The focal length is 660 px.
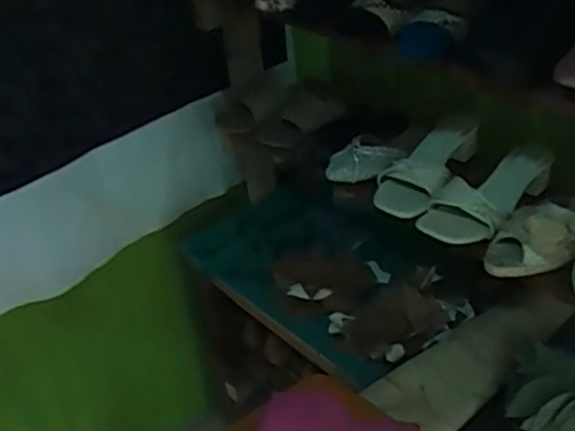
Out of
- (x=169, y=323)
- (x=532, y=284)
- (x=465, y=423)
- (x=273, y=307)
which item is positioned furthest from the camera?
(x=169, y=323)

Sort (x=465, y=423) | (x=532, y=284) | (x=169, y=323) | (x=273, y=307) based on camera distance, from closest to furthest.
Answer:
(x=465, y=423) → (x=532, y=284) → (x=273, y=307) → (x=169, y=323)

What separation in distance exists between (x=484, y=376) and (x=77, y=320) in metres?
0.739

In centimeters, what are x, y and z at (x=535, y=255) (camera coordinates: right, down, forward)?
(29.2, 4.7, 79.0)

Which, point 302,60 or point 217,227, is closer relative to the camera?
point 302,60

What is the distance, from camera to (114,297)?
1229 millimetres

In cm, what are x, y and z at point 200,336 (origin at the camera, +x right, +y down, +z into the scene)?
(-17.9, 24.7, 134.0)

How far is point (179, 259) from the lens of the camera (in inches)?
49.41

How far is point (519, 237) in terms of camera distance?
0.792 m

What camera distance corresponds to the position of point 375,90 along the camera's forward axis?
1.165m

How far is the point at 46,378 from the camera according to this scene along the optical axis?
4.218 feet

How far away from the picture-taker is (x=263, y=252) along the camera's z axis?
1.221 m

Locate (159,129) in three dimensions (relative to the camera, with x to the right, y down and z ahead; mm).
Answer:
(-221, -148, 1123)

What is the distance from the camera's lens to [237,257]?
47.95 inches

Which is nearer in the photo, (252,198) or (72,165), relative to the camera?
(72,165)

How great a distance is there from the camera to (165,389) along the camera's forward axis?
4.596 feet

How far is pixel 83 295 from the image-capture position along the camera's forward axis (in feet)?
3.976

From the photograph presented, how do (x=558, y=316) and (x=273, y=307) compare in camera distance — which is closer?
(x=558, y=316)

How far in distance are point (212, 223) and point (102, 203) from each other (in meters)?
0.219

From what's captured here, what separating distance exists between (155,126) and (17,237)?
0.303 m

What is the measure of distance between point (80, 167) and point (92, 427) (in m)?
0.614

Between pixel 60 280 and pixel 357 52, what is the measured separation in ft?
2.175

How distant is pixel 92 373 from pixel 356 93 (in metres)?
0.759
